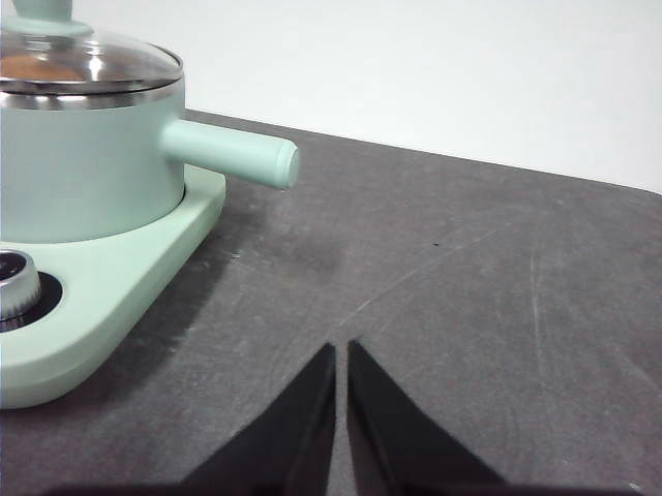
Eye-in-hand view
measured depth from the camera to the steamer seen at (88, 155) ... 259 millimeters.
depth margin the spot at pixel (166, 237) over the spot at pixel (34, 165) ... 48 millimeters.
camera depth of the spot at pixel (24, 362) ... 201 millimeters.
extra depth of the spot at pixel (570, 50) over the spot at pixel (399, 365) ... 308 millimeters.
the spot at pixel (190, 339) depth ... 301 millimeters.
